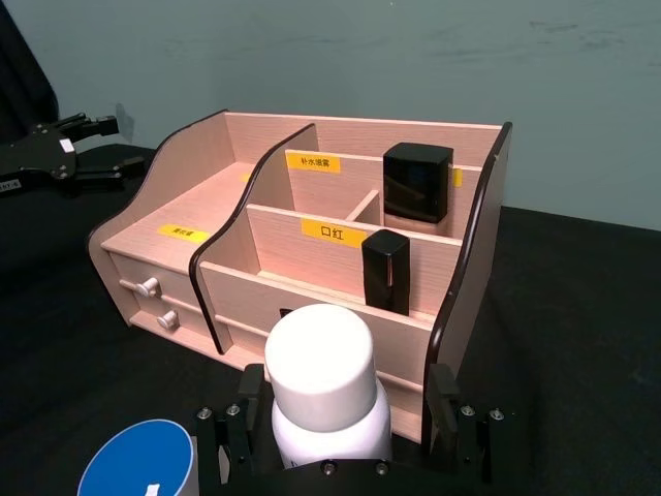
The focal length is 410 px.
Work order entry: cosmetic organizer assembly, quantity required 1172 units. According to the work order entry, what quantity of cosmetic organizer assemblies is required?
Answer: The required quantity is 1172 units.
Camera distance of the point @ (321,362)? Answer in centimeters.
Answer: 12.4 cm.
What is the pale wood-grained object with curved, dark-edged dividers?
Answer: It is a desktop storage organizer with compartments and drawers.
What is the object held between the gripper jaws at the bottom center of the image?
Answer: A white bottle with a white cap
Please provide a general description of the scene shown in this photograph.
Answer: A light wooden desktop organizer with dark-edged dividers, small drawers and yellow labels stands on a black surface in front of a plain wall. Several containers are in or near it, and black mechanical parts are visible at the left and along the bottom of the view.
